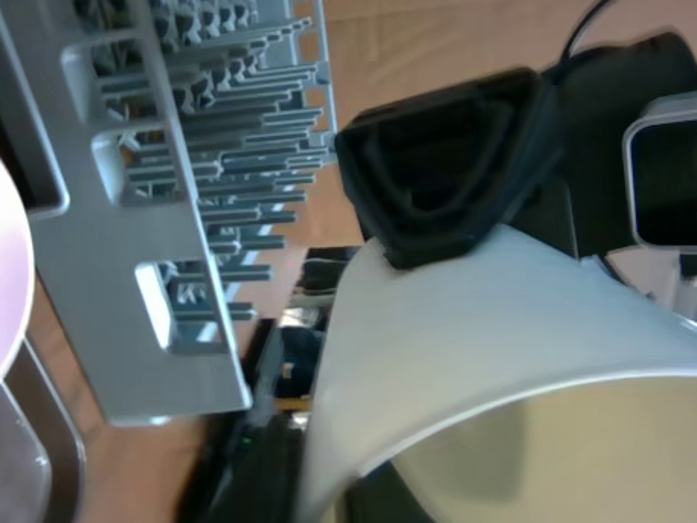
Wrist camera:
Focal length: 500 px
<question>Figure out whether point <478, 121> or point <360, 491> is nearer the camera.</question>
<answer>Point <360, 491> sits closer.</answer>
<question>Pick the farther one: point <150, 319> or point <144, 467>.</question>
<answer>The more distant is point <144, 467>.</answer>
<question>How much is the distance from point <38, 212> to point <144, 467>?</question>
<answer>~215 millimeters</answer>
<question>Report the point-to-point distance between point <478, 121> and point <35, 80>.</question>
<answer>Estimated: 201 millimeters.</answer>
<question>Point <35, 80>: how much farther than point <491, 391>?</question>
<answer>My estimate is 149 millimeters.</answer>
